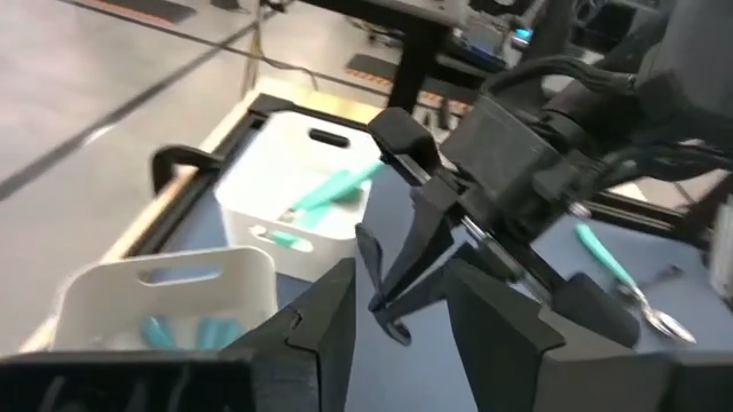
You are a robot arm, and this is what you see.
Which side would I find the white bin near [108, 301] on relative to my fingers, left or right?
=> left
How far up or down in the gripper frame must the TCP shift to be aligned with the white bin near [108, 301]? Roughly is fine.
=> down by 4 inches
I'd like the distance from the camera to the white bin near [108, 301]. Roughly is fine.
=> 11 inches
